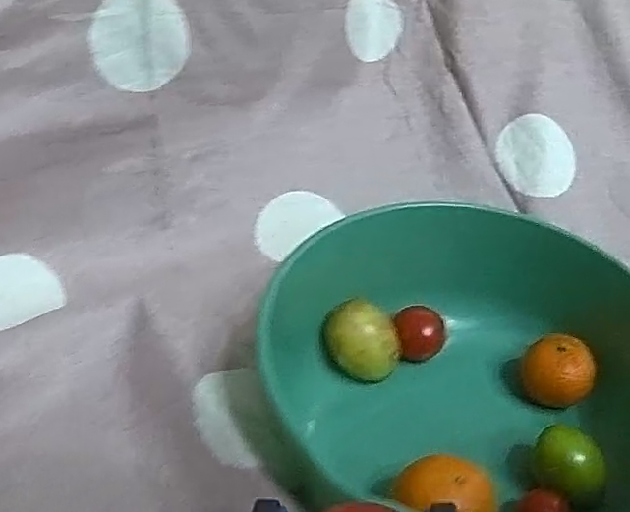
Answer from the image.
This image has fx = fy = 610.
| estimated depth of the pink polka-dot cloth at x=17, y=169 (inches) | 13.1 |
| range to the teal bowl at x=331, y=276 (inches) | 12.0 |
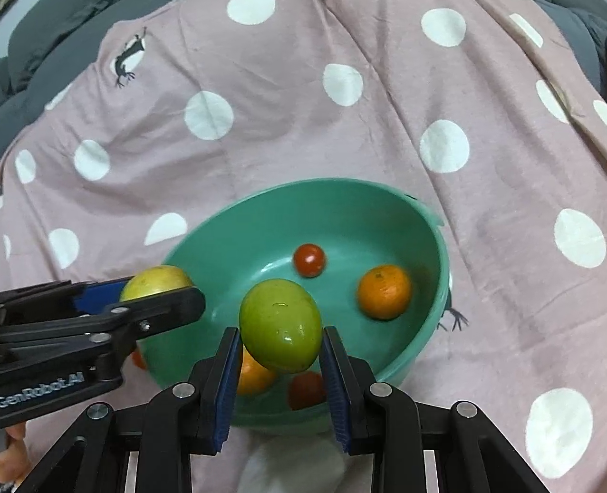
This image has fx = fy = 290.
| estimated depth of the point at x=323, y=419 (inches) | 4.5 |
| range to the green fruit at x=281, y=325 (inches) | 4.0 |
